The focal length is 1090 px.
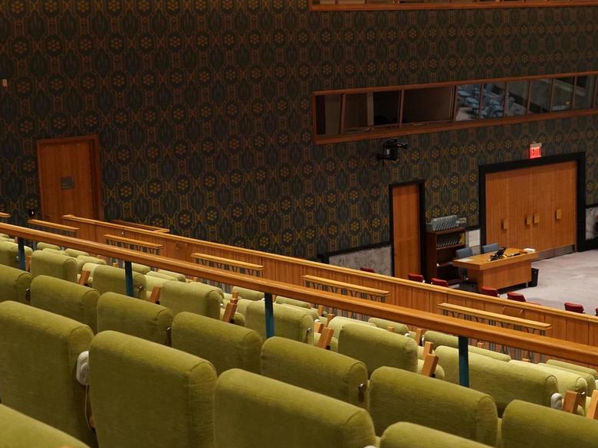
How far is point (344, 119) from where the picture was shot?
16.3m

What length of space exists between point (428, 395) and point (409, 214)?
14.0 metres

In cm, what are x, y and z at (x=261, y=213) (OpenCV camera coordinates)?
(-53, -15, 1546)

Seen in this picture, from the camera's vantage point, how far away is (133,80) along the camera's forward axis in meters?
14.1

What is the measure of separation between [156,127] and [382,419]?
37.0ft

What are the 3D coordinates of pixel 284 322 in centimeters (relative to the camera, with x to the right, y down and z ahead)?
(-8, 54, 600)

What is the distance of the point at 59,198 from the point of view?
1373 centimetres

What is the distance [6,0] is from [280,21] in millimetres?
3988

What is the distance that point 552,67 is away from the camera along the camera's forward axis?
18.8 metres

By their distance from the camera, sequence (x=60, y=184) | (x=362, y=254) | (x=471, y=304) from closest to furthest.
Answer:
(x=471, y=304) < (x=60, y=184) < (x=362, y=254)

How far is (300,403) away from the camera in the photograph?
294 centimetres

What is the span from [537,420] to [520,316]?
4.87 meters

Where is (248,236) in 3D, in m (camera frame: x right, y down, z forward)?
(-0.71, 0.17, 15.34)

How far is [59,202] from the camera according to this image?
1373 centimetres

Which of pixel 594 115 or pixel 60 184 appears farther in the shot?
pixel 594 115

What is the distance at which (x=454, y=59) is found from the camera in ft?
57.2

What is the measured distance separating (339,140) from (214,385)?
510 inches

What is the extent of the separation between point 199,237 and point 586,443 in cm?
1196

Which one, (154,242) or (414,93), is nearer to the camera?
(154,242)

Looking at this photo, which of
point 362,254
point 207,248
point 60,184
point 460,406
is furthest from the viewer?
point 362,254

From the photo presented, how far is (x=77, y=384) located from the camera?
3.79 metres

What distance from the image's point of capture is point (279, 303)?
663 cm

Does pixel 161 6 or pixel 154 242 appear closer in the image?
pixel 154 242
